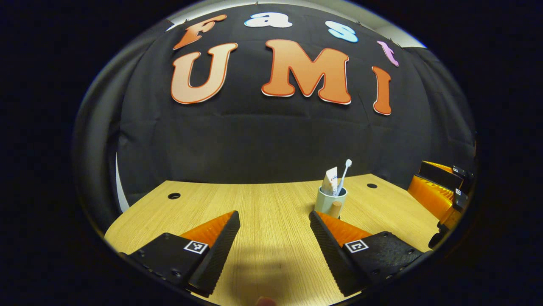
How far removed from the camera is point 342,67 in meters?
0.379

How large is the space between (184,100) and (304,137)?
44.9 centimetres

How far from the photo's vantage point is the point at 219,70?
13.89 inches

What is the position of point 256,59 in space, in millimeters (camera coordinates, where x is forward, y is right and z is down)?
(368, -53, -392)

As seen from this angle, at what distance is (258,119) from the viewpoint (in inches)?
17.11

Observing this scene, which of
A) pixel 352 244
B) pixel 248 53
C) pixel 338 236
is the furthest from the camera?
pixel 248 53

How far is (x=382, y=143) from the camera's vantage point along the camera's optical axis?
1.669 feet

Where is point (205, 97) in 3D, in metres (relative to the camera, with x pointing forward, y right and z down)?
(0.373, -0.217, -0.220)

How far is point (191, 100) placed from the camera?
1.203 feet

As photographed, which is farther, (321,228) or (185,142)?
(185,142)

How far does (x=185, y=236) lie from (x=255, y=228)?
23.7 cm

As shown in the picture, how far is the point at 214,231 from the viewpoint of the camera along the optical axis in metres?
0.093

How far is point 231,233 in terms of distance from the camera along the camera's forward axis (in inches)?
4.27

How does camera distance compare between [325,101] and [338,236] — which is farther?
[325,101]

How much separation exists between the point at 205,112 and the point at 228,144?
14.9 cm

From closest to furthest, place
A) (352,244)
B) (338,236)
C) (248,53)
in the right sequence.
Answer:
(352,244)
(338,236)
(248,53)

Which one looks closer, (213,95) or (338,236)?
(338,236)

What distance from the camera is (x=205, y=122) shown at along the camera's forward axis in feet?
1.342

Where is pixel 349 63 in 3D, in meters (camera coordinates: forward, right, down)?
(0.389, 0.348, -0.461)

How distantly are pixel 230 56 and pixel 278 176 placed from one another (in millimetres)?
541

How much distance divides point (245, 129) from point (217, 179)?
233 millimetres

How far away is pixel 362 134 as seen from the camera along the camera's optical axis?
485 mm

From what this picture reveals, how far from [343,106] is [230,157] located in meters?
0.480
